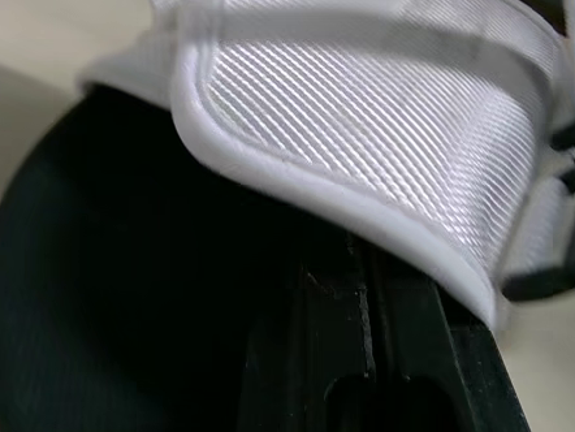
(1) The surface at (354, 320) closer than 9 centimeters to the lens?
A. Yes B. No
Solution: A
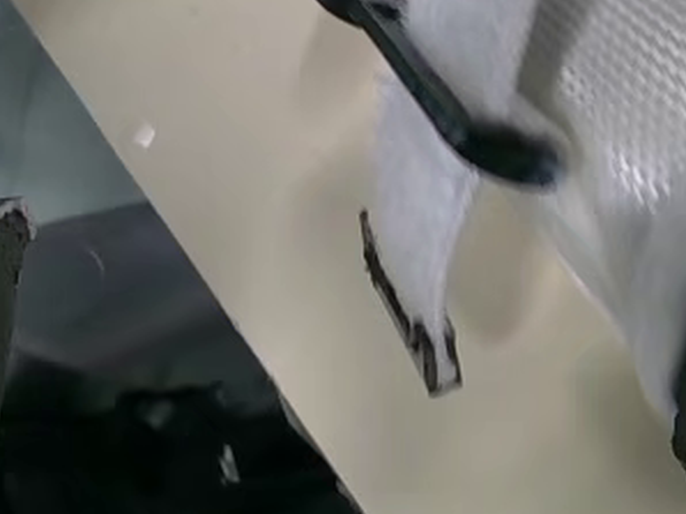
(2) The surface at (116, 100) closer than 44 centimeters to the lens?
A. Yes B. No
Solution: A
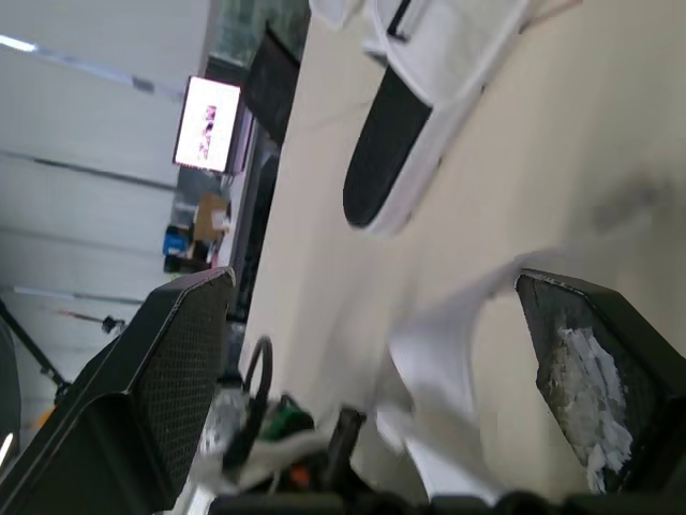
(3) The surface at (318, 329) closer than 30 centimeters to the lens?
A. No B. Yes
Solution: A
